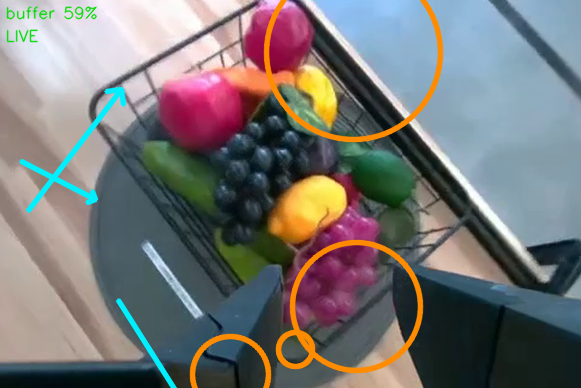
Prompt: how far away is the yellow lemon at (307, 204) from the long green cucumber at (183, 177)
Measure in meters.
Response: 0.11

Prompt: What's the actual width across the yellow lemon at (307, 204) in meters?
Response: 0.04

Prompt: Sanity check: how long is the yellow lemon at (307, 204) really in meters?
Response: 0.07

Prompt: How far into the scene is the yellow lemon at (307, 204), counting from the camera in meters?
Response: 0.31

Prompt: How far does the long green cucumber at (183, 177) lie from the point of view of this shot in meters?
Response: 0.33

